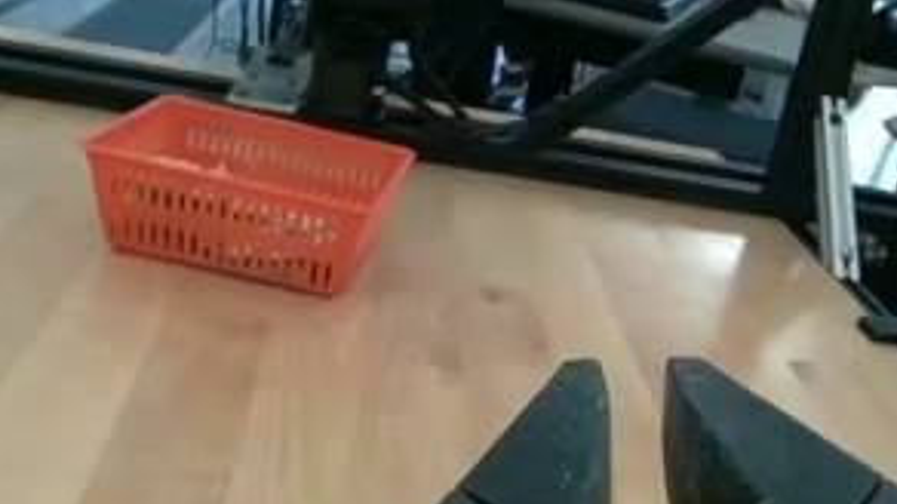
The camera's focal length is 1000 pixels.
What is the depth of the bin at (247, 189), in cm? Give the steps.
Physical size ≈ 14.5 cm
Edges: (87, 157), (377, 224)
Size in the image = √((377 − 87)² + (224 − 157)²) = 298 px
Depth = focal length × physical size ÷ size in the image = 1000 × 14.5 ÷ 298 = 48.7 cm
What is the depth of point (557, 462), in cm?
7.9
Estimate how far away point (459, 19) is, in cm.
118.0
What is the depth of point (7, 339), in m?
0.413
